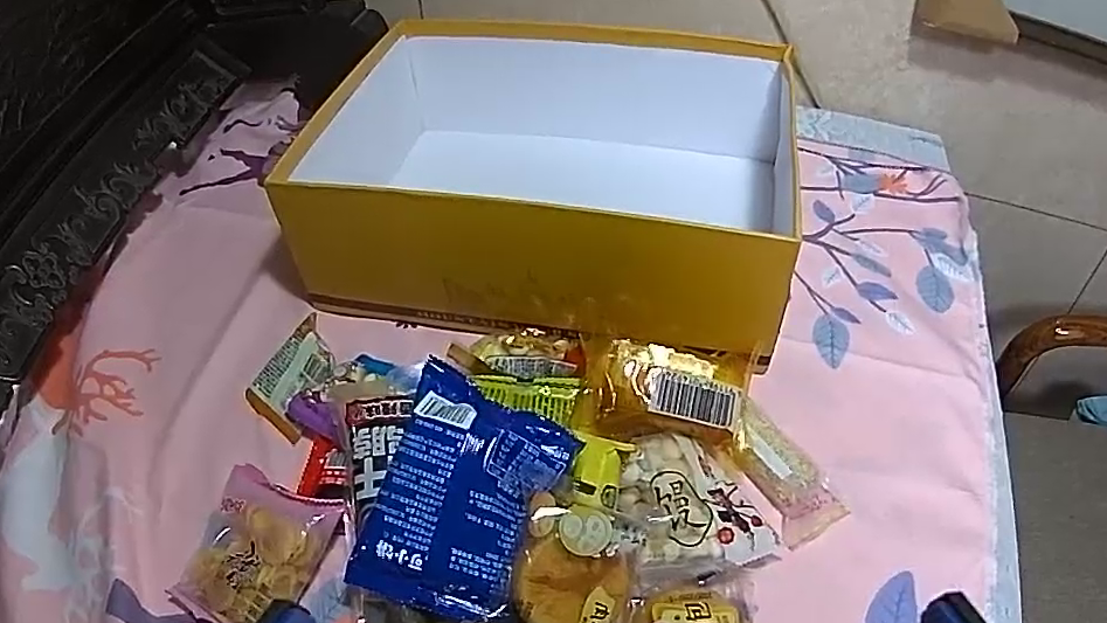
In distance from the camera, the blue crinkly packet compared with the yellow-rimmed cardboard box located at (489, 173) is closer.
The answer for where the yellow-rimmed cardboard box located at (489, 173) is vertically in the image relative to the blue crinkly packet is up.
